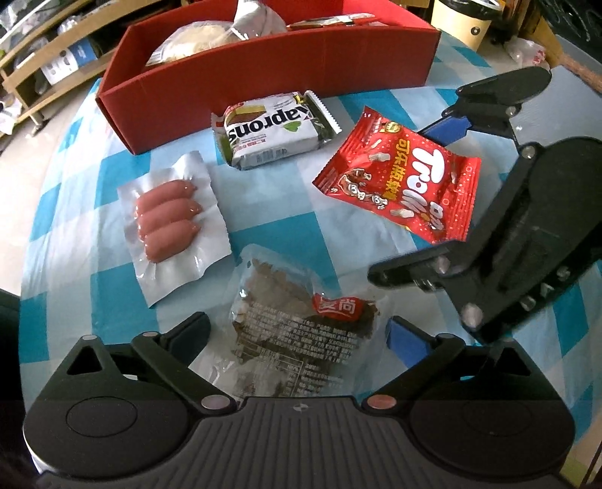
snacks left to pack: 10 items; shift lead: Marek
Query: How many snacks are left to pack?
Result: There are 10 items left to pack.
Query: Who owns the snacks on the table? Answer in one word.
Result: Unknown
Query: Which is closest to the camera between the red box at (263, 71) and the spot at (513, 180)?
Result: spot at (513, 180)
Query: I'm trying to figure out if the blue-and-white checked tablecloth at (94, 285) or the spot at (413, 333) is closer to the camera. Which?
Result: spot at (413, 333)
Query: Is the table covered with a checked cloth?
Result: Yes, the table has a blue-and-white checked cloth on it.
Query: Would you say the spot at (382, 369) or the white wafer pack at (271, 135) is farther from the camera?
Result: white wafer pack at (271, 135)
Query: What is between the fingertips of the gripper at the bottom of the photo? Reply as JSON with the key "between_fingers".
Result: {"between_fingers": "clear plastic packet with dark brown contents"}
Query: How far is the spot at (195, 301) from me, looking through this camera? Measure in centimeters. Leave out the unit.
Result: 15.5
